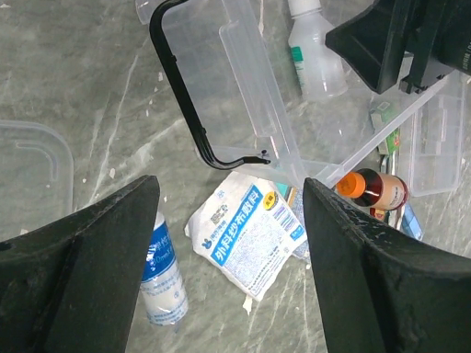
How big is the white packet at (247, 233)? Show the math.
Real size ≈ 8.6 cm
Endpoints: (217, 268), (280, 196)
Apparent size = √((280 − 217)² + (268 − 196)²) = 96 px
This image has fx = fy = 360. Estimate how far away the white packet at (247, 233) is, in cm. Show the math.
Distance from the camera = focal length × real size ÷ apparent size = 360 × 8.6 ÷ 96 = 32.2 cm
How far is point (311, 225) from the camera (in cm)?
13.1
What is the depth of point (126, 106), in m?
0.267
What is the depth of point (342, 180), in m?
0.402
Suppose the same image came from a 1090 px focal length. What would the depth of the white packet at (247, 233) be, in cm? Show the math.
Distance from the camera = focal length × real size ÷ apparent size = 1090 × 8.6 ÷ 96 = 97.6 cm
